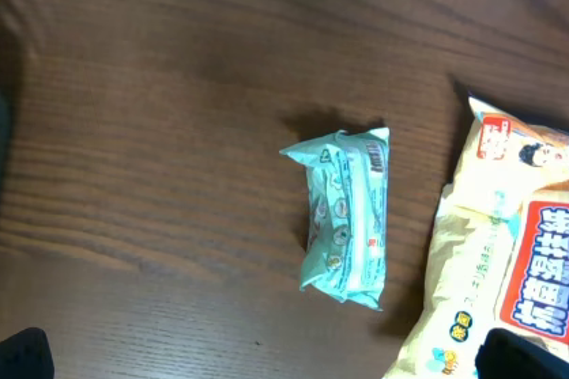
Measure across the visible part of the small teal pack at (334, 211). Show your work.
Physical size ≈ 10.7 cm
Edges: (334, 133), (334, 298)
Apparent size = 298 - 133 = 165 px
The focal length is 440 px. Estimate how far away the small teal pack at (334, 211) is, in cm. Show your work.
Distance from the camera = focal length · physical size / apparent size = 440 · 10.7 / 165 = 28.5 cm
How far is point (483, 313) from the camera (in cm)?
27.4
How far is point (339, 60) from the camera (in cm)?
32.9
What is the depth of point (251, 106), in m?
0.323
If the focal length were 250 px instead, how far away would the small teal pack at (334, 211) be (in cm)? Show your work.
Distance from the camera = focal length · physical size / apparent size = 250 · 10.7 / 165 = 16.2 cm
